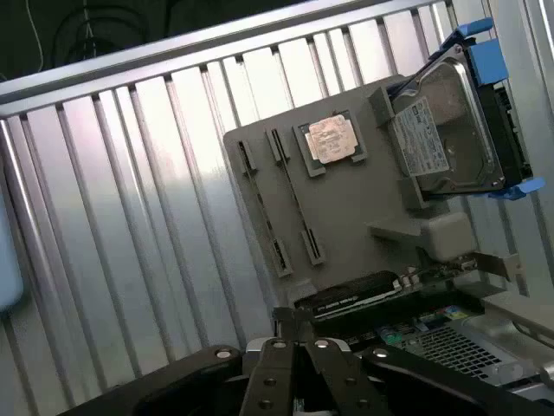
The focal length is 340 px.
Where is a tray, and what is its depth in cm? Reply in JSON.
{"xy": [355, 208], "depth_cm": 35.9}
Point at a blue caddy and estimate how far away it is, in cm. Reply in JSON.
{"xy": [442, 131], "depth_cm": 26.0}
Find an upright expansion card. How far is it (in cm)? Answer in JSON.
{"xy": [355, 294], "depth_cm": 29.2}
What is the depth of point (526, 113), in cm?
37.3
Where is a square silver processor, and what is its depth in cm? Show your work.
Position in the image: (331, 139)
Edges: (309, 147), (353, 132)
Size in the image = √((353 - 309)² + (147 - 132)²) = 46 px
Actual size ≈ 4.8 cm
Distance from the camera = focal length · actual size / size in the image = 340 · 4.8 / 46 = 35.5 cm
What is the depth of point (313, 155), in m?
0.348
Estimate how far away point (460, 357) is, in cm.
26.5
